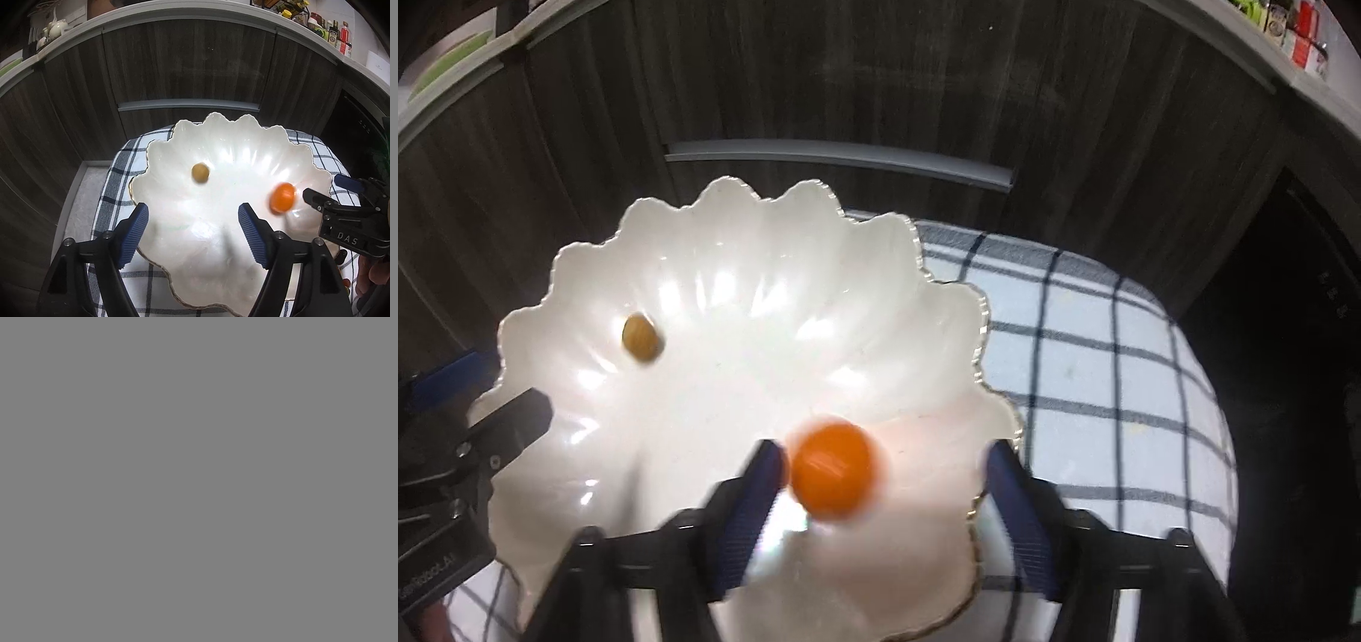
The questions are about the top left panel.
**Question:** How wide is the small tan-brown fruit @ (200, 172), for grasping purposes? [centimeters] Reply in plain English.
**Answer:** A grasp on the small tan-brown fruit @ (200, 172) requires a jaw opening of about 2.7 centimeters.

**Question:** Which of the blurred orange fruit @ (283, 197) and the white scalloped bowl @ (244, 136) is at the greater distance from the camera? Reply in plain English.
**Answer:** As for the blurred orange fruit @ (283, 197) and the white scalloped bowl @ (244, 136), the farther away is the white scalloped bowl.

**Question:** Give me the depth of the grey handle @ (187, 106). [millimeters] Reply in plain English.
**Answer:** In this image, the depth of the grey handle @ (187, 106) is roughly 537 millimeters.

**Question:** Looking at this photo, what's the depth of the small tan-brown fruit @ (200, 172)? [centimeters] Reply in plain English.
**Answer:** The depth of the small tan-brown fruit @ (200, 172) is 22.0 centimeters.

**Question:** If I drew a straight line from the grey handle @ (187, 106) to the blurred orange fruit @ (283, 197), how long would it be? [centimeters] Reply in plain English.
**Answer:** The grey handle @ (187, 106) and the blurred orange fruit @ (283, 197) are 47.2 centimeters apart.

